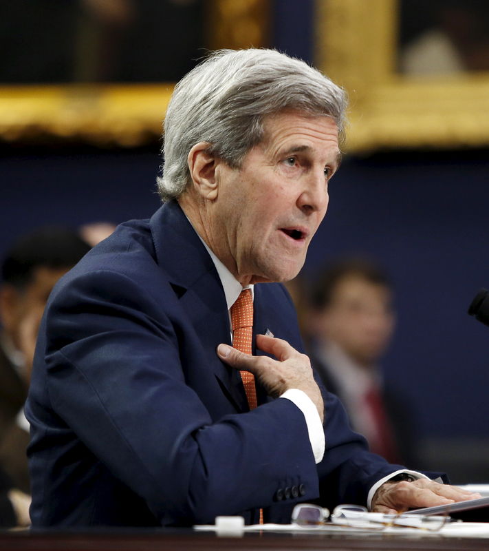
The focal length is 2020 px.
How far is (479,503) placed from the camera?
135 inches

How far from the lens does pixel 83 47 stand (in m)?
10.7

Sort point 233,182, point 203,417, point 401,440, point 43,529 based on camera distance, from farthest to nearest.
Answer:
1. point 401,440
2. point 233,182
3. point 203,417
4. point 43,529

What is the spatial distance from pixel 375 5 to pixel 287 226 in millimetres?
6273

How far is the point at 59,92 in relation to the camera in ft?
35.0

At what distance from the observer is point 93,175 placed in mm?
10781

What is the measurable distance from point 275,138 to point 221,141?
4.6 inches

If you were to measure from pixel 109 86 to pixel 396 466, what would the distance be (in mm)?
6426

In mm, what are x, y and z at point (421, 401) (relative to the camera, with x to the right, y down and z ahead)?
(919, 653, 10523)

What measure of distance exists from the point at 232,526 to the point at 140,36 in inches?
304

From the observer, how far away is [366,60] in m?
10.4

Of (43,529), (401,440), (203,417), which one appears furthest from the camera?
(401,440)

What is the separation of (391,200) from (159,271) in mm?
6497

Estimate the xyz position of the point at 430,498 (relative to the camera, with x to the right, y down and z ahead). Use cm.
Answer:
(38, 45, 411)

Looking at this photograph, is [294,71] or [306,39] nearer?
[294,71]

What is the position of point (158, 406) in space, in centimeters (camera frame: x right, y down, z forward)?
(-15, 23, 349)

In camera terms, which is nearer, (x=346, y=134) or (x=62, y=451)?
(x=62, y=451)

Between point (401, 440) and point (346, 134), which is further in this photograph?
point (401, 440)

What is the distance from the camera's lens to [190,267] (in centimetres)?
426

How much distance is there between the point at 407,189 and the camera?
10.5 m

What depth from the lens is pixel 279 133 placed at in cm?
421

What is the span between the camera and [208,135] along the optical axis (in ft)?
14.0

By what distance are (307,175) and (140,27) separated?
6379mm
